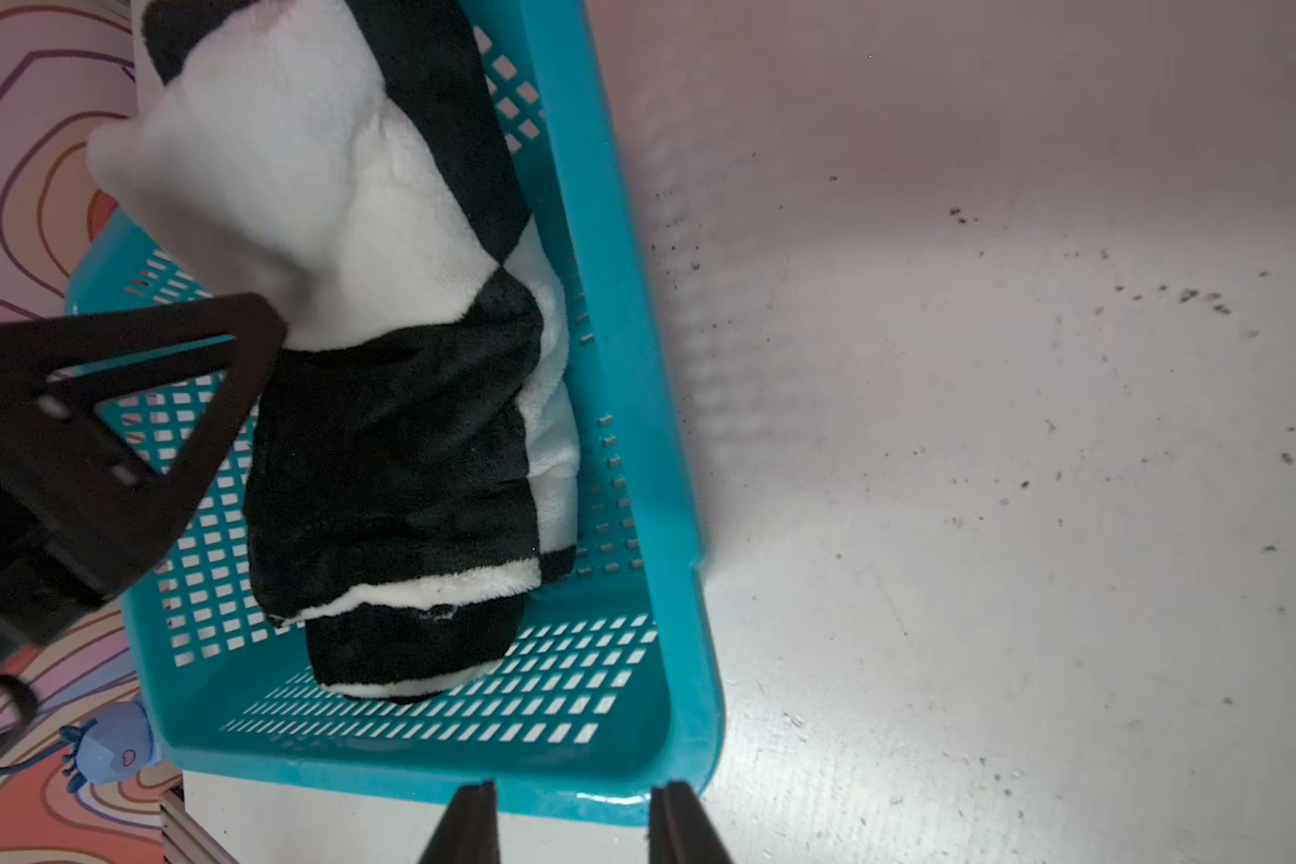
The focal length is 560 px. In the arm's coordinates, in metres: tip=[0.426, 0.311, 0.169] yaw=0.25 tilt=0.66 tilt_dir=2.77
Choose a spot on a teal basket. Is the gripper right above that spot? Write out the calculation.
Teal basket: pixel (591, 718)
Going straight down, the gripper lands at: (705, 704)
Offset right in the picture ~ -0.049 m
Offset up in the picture ~ -0.028 m
Picture right, in the arm's axes = (cos(yaw), sin(yaw)) = (cos(0.25), sin(0.25)) = (0.969, 0.247)
Picture up, in the arm's axes = (-sin(yaw), cos(yaw)) = (-0.247, 0.969)
Move = offset right * picture right + offset up * picture up = -0.049 * (0.969, 0.247) + (-0.028) * (-0.247, 0.969) = (-0.041, -0.039) m
Target = tip + move = (0.426, 0.311) + (-0.041, -0.039) = (0.385, 0.272) m
Distance to move = sqrt((-0.041)**2 + (-0.039)**2) = 0.057 m
Lined up (within 0.02 m)? 0.057 >= 0.02, so no
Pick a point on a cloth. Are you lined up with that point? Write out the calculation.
Cloth: pixel (314, 160)
Going straight down, the gripper lands at: (705, 704)
Offset right in the picture ~ -0.133 m
Offset up in the picture ~ 0.144 m
Picture right, in the arm's axes = (cos(yaw), sin(yaw)) = (cos(0.25), sin(0.25)) = (0.969, 0.247)
Picture up, in the arm's axes = (-sin(yaw), cos(yaw)) = (-0.247, 0.969)
Move = offset right * picture right + offset up * picture up = -0.133 * (0.969, 0.247) + 0.144 * (-0.247, 0.969) = (-0.164, 0.107) m
Target = tip + move = (0.426, 0.311) + (-0.164, 0.107) = (0.262, 0.418) m
Distance to move = sqrt((-0.164)**2 + 0.107**2) = 0.196 m
Lined up (within 0.02 m)? 0.196 >= 0.02, so no
